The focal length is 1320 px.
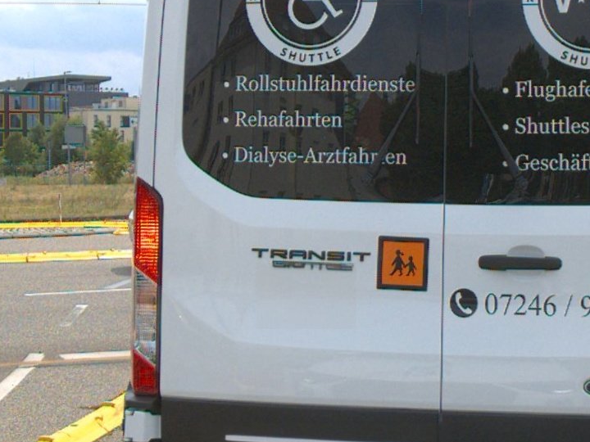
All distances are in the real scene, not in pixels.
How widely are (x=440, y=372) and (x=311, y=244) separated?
0.51 meters

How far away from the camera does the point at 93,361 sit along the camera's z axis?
1015 centimetres

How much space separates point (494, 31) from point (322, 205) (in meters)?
0.69

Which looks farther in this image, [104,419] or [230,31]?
[104,419]

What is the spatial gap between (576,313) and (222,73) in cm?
125

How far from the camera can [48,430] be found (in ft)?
24.6

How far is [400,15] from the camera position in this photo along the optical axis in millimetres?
3998

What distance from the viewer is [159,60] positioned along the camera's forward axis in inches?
156

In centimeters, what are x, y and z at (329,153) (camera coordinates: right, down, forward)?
(10, -19, 381)

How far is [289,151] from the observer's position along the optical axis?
3.89 meters

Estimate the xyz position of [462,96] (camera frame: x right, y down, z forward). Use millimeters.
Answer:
(481, -341, 3779)

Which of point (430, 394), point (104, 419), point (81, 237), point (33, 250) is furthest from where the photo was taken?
point (81, 237)

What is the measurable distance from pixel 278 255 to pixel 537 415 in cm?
86

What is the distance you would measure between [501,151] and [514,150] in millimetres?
71

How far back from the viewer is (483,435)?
12.4 feet

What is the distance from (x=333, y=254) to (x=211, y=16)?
786 millimetres

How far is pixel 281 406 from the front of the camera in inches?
151

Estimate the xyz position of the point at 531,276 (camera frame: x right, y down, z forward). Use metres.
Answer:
(0.68, 0.15, 3.77)

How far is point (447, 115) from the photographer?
3.87 m

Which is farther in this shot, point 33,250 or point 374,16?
point 33,250

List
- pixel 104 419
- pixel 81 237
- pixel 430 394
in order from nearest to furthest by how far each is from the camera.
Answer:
pixel 430 394, pixel 104 419, pixel 81 237

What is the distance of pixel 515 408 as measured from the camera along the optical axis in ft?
12.4
